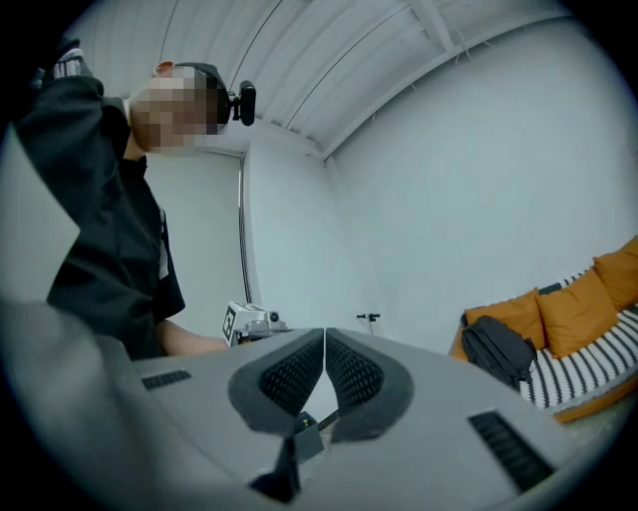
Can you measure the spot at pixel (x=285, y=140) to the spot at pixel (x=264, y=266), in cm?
About 134.7 centimetres
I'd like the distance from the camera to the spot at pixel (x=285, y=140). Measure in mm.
About 1331 millimetres
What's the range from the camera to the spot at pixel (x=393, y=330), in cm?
About 125.9 centimetres
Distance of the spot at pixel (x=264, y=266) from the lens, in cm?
About 92.3 centimetres
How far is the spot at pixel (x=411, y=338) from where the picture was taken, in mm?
About 1126 millimetres
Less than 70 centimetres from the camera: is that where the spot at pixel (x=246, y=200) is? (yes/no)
No
